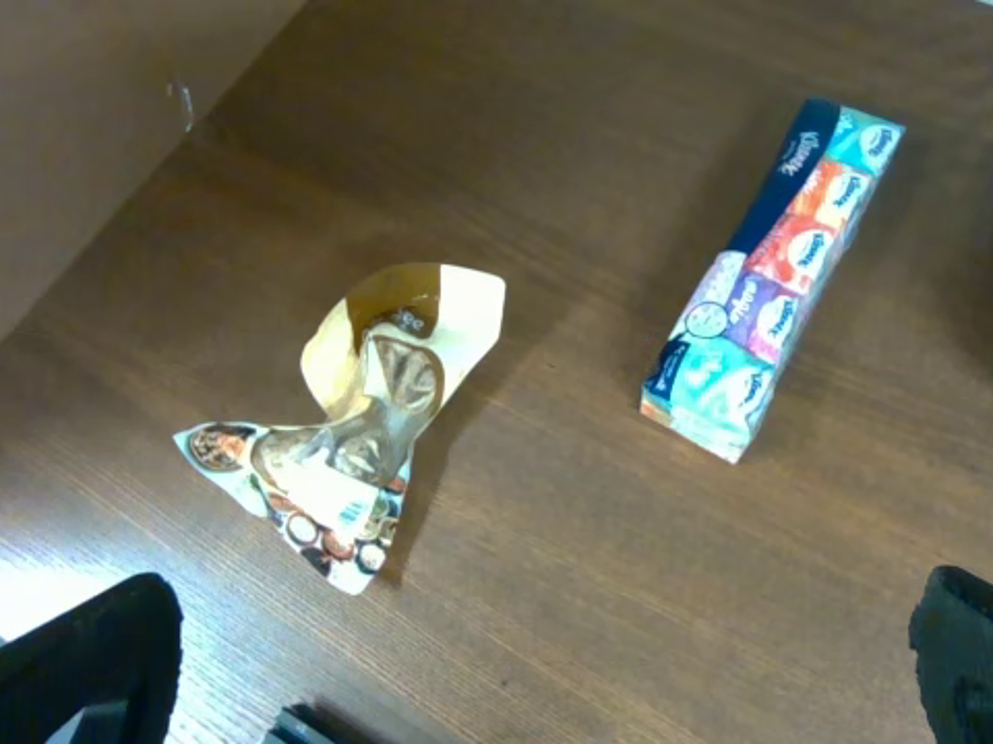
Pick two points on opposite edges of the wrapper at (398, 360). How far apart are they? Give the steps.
Physical size ≈ 19.9 cm
Opposite edges: (265, 517), (474, 271)
Apparent size = √((474 - 265)² + (517 - 271)²) = 323 px
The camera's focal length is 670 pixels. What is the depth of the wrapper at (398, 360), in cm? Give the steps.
Depth = focal length × physical size / apparent size = 670 × 19.9 / 323 = 41.3 cm
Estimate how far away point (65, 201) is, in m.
0.502
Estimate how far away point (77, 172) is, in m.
0.502
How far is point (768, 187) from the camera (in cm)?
45.5
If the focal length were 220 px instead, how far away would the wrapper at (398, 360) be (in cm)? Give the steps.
Depth = focal length × physical size / apparent size = 220 × 19.9 / 323 = 13.6 cm
